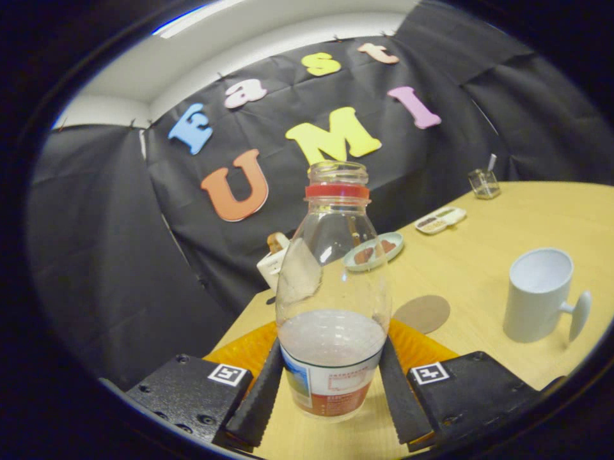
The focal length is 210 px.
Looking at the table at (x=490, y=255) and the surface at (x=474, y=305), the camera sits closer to the surface at (x=474, y=305).
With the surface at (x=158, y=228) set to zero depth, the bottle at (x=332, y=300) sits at -73cm.
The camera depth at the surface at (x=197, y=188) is 91cm.
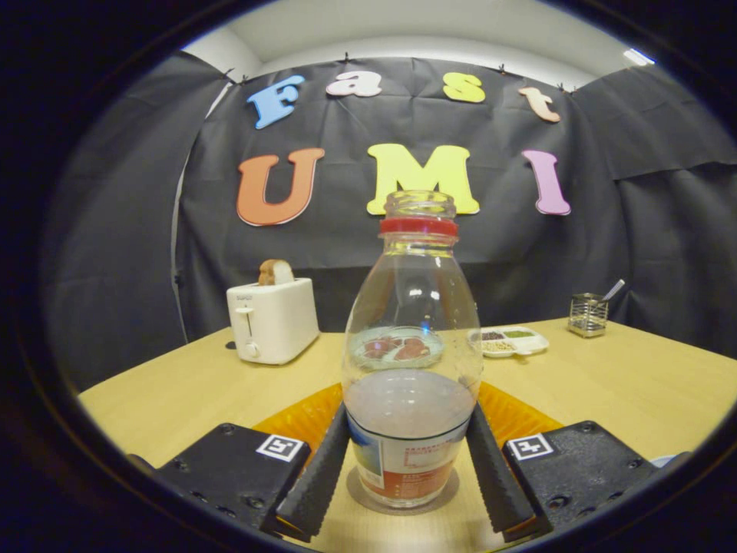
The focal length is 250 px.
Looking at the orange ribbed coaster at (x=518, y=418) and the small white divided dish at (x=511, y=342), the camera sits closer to the orange ribbed coaster.
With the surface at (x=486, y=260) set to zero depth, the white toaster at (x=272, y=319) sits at -27cm.
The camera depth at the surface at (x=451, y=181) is 70cm.
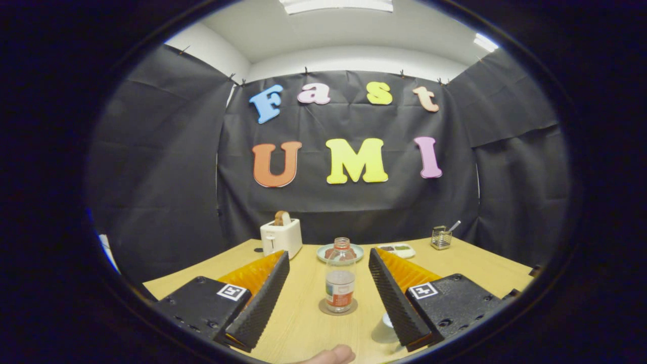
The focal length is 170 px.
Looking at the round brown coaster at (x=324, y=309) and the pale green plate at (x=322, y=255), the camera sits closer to the round brown coaster.
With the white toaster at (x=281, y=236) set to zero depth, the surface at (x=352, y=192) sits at 31cm.
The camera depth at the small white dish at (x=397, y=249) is 62cm.
